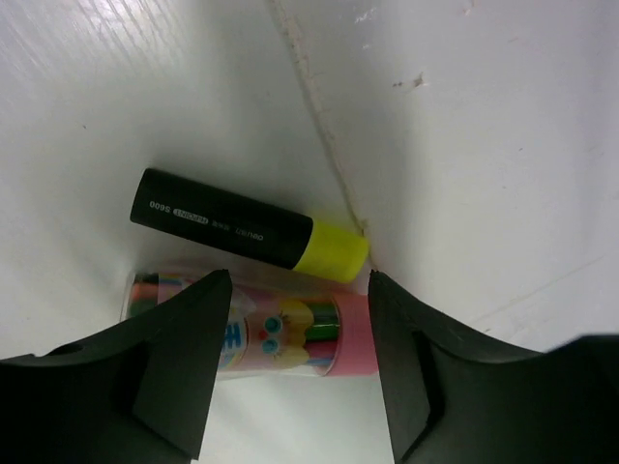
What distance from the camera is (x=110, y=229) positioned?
0.16 m

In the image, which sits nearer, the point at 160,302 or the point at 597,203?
the point at 160,302

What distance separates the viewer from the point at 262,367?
0.16 meters

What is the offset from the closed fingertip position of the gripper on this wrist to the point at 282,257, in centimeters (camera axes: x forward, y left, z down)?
(2.2, 0.7, -0.7)

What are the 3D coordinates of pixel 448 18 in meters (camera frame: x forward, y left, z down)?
(0.143, -0.051, -0.081)

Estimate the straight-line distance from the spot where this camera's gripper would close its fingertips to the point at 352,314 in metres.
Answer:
0.04

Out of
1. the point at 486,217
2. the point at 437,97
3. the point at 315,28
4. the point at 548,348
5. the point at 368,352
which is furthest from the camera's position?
the point at 548,348

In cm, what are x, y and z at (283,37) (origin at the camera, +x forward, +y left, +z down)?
(13.9, 1.1, -7.2)

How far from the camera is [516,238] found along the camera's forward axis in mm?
213

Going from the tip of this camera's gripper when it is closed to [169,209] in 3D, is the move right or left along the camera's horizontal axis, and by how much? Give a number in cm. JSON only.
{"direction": "left", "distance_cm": 5.1}

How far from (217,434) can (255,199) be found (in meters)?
0.17

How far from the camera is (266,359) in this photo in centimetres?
16.1

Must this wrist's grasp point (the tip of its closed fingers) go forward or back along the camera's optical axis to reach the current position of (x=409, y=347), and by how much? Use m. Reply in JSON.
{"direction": "back", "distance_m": 0.065}

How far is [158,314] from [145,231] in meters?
0.08

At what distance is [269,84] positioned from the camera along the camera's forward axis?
14.6 centimetres

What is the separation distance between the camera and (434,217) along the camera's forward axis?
0.629ft

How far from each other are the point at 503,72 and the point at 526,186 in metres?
0.06

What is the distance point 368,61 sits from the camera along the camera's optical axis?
14.5 cm

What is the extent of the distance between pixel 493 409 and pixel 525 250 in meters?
0.20

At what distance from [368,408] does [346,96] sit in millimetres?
225

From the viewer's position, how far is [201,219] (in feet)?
0.51

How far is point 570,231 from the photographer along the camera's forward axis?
0.724 feet

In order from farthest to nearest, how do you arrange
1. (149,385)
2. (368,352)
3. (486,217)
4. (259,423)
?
1. (259,423)
2. (486,217)
3. (368,352)
4. (149,385)

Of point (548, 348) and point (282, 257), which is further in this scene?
point (548, 348)

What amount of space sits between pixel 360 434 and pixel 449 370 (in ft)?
0.89

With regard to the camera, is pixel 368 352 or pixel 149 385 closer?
pixel 149 385

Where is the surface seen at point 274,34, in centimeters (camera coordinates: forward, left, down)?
(13.8, 1.4, -7.3)
